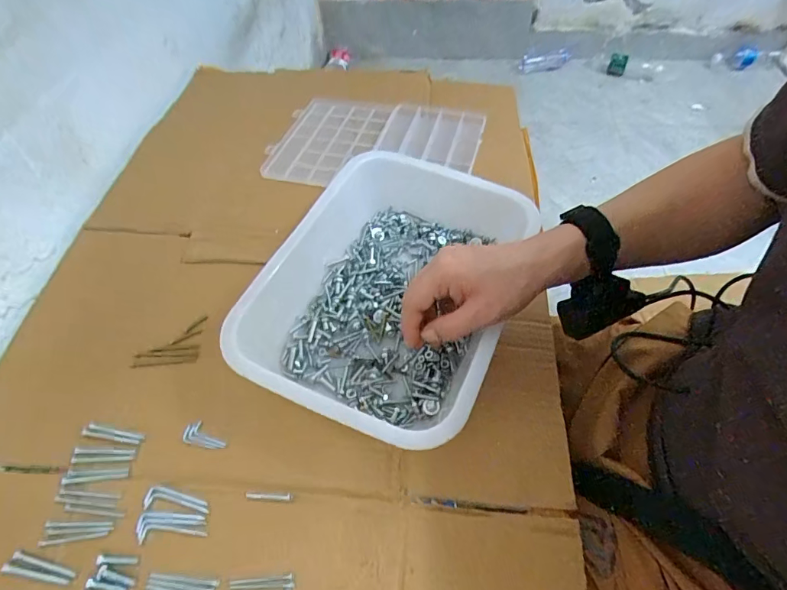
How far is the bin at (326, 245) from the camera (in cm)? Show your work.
Edges: (427, 162), (328, 418)
True size ~ 26.6 cm
Apparent size = sqrt((427 - 328)**2 + (418 - 162)**2) = 274 px
Focal length ~ 450 px
Depth = focal length * true size / apparent size = 450 * 26.6 / 274 = 43.7 cm
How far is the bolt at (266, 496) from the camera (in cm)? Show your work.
Edges: (245, 496), (293, 497)
True size ~ 3.9 cm
Apparent size = sqrt((293 - 245)**2 + (497 - 496)**2) = 48 px
Depth = focal length * true size / apparent size = 450 * 3.9 / 48 = 36.6 cm
